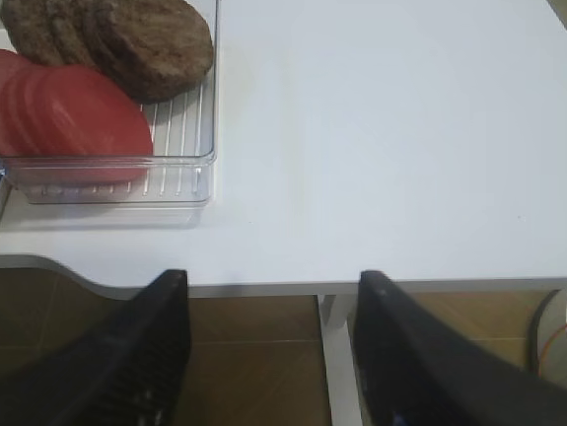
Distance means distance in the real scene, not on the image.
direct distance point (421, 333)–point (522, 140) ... 34.3 cm
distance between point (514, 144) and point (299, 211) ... 18.2 cm
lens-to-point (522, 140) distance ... 37.9 cm
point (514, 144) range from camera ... 37.6 cm
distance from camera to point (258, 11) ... 45.8 cm
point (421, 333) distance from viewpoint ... 8.6 cm
